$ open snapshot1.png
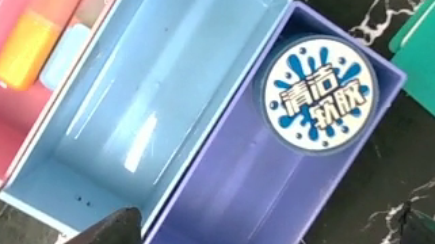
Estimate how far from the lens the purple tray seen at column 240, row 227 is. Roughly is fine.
It's roughly 37 centimetres from the lens.
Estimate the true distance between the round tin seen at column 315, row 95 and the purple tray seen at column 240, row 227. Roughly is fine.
~13 centimetres
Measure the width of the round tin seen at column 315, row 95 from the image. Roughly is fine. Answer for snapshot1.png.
6 centimetres wide.
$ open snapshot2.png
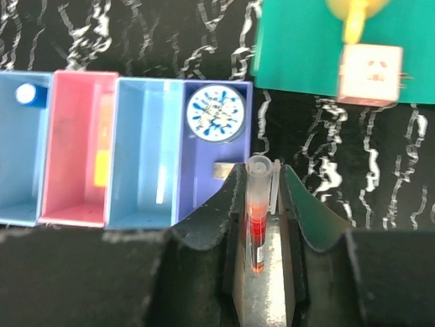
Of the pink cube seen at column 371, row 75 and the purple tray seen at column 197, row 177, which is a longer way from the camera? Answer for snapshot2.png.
The purple tray is deeper.
